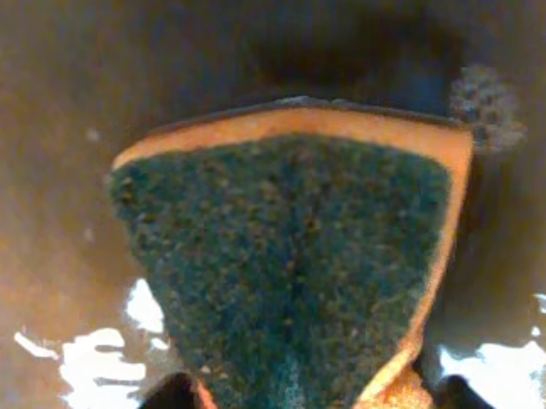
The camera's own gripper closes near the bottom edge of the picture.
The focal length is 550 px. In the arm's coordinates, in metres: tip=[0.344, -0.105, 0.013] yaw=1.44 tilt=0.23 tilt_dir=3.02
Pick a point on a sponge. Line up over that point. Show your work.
Sponge: pixel (287, 201)
Where the gripper would land: (310, 403)
Error right in the image ≈ -0.003 m
Error up in the image ≈ 0.038 m
Image right, in the arm's axes = (cos(yaw), sin(yaw)) = (cos(1.44), sin(1.44)) = (0.130, 0.991)
Image up, in the arm's axes = (-sin(yaw), cos(yaw)) = (-0.991, 0.130)
Move = error right × image right + error up × image up = -0.003 × (0.130, 0.991) + 0.038 × (-0.991, 0.130) = (-0.038, 0.002) m
Goal = tip + move = (0.344, -0.105) + (-0.038, 0.002) = (0.306, -0.103) m
Distance to move = √((-0.038)² + 0.002²) = 0.038 m
Lined up already (within 0.02 m)? 0.038 ≥ 0.02, so no
